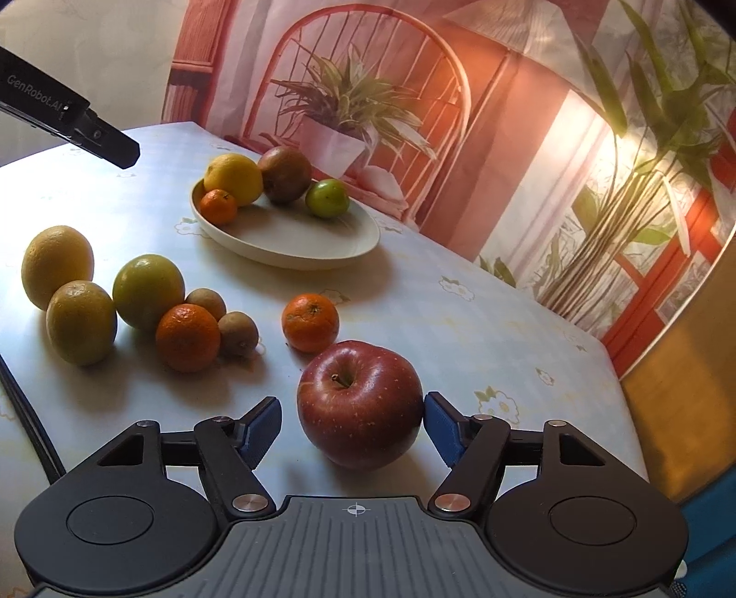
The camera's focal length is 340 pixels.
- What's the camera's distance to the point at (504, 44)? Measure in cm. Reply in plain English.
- 36.3 centimeters or so.
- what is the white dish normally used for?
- holding or serving food
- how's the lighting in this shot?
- it's fairly bright towards the back, with softer shadows up close.
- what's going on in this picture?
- a black gripper is reaching around a red apple on a table with a pale floral cloth, with more fruit lying nearby and on a white plate.
